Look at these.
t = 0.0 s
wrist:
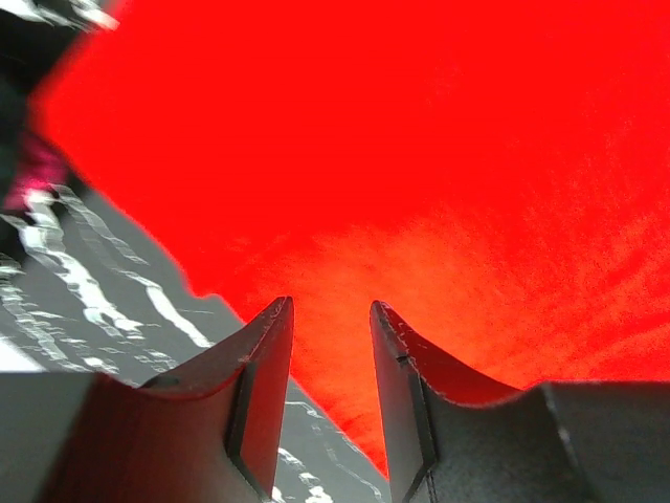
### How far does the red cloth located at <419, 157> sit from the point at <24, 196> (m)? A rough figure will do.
0.19

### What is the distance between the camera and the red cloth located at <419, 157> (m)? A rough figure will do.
0.16

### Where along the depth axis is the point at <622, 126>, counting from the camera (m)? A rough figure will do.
0.14

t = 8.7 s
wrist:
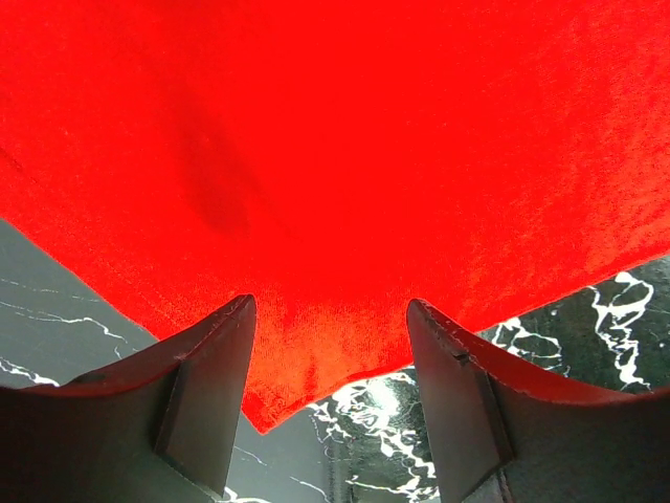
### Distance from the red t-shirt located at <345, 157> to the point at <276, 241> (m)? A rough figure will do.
0.04

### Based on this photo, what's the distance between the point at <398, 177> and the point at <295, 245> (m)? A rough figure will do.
0.05

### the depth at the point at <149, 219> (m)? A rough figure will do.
0.15

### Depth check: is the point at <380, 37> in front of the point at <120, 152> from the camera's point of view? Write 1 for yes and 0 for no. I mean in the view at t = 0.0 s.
1

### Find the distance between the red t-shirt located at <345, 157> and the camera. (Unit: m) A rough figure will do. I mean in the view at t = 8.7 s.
0.14

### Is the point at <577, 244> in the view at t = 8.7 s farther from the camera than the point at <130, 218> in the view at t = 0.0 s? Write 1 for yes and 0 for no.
0

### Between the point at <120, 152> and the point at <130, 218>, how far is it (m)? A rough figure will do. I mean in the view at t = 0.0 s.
0.03

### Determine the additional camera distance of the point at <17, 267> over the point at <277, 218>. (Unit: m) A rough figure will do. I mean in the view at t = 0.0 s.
0.06

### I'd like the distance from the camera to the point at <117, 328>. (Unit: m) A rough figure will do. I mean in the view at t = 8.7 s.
0.19

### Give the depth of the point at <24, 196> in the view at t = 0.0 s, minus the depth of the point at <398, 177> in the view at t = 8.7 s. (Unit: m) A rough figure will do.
0.05

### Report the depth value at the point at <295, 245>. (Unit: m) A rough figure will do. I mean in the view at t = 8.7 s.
0.16

